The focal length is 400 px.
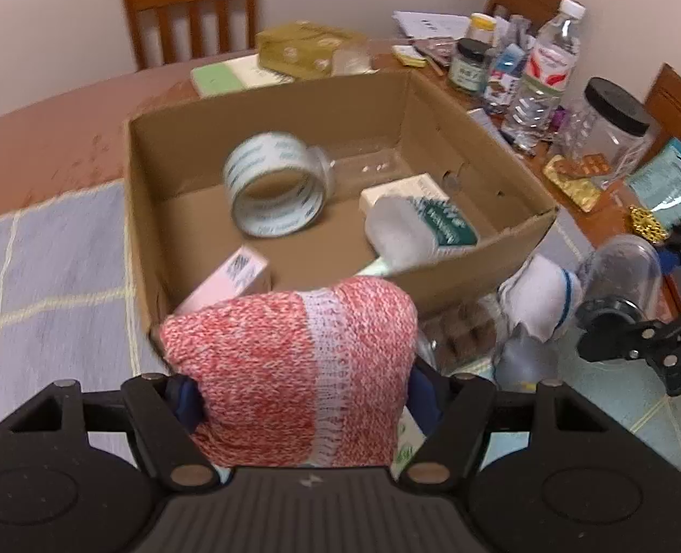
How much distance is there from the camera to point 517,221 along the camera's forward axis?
1.024ft

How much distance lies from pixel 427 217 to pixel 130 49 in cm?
109.0

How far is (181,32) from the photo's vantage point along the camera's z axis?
916 millimetres

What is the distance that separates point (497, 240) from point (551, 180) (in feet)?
0.98

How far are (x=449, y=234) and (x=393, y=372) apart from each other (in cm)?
21.5

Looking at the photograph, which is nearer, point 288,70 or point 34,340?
point 34,340

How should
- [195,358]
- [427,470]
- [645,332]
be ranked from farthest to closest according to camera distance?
[645,332]
[195,358]
[427,470]

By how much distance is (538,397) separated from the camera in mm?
88

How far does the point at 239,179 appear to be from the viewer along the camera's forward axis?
0.30 meters

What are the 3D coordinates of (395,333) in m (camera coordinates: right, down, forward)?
(0.016, 0.017, 0.117)

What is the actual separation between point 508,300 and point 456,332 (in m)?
0.07

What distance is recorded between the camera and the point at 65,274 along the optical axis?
1.000 feet

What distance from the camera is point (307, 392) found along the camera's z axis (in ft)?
0.35

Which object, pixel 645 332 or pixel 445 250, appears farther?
pixel 445 250

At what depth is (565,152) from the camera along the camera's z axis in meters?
0.44

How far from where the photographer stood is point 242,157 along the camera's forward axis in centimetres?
30.5

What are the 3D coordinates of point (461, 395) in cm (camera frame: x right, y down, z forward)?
(3.0, 2.9, 9.3)
